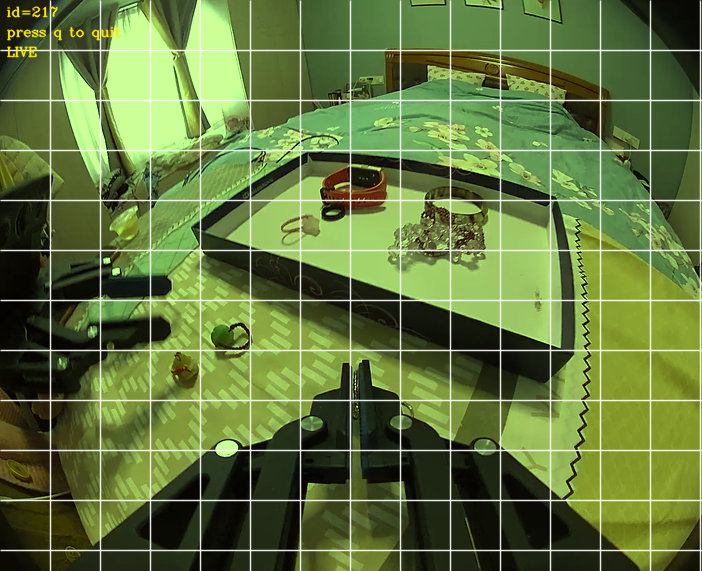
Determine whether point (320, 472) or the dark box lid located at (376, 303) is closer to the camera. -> Point (320, 472).
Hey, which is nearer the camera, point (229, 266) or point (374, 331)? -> Point (374, 331).
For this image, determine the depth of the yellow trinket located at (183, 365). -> Roughly 141 mm.
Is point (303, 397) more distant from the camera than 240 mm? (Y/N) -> N.
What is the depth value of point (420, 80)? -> Roughly 1654 mm.
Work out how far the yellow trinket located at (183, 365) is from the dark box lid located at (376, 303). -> Roughly 126 mm.
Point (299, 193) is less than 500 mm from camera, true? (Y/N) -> Y.
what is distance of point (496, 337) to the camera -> Roughly 115 mm.
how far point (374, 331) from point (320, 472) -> Roughly 102 mm.
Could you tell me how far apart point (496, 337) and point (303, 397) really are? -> Roughly 103 mm.
